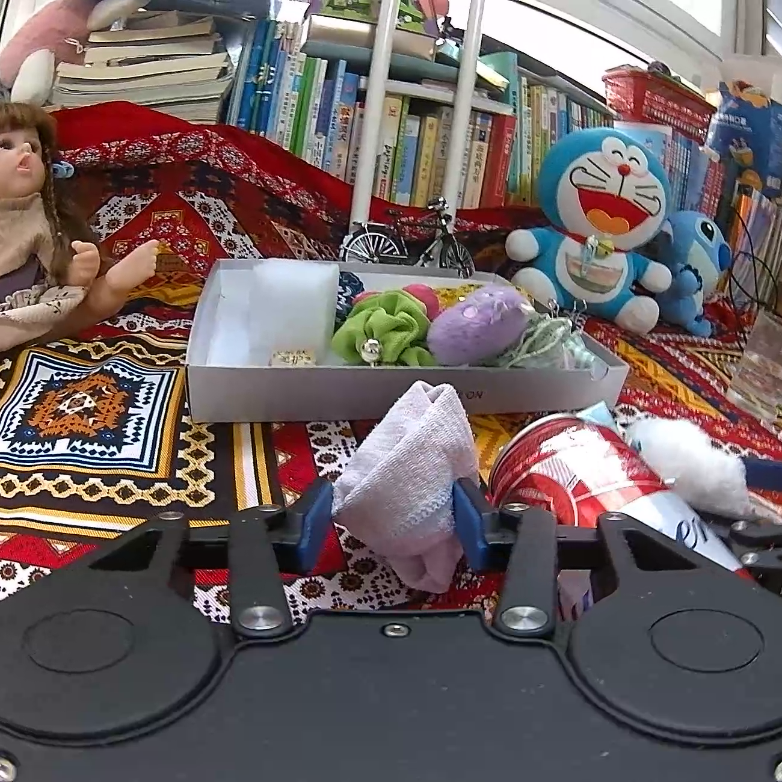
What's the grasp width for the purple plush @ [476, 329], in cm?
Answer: 3.9
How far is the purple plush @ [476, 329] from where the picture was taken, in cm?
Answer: 26.2
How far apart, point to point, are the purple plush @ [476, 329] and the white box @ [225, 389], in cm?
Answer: 14.5
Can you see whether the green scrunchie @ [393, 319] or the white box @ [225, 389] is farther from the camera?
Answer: green scrunchie
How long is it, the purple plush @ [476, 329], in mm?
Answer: 66
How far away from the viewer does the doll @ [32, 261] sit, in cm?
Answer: 23.5
